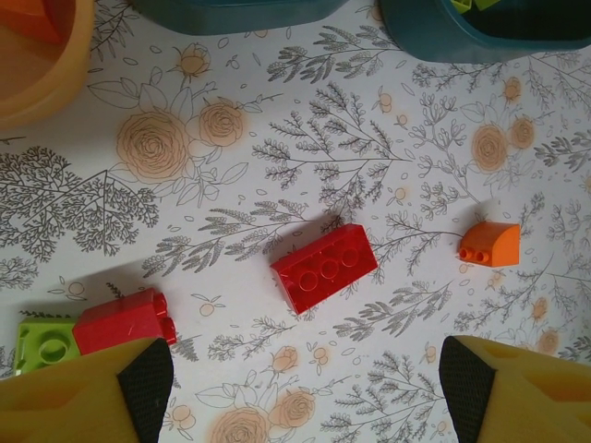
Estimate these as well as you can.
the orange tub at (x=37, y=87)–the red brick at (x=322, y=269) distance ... 16.8 centimetres
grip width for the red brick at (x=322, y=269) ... 3.5 centimetres
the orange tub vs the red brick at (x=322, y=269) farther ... the red brick
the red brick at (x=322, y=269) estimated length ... 6.4 centimetres
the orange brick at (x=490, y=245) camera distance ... 26.8 centimetres
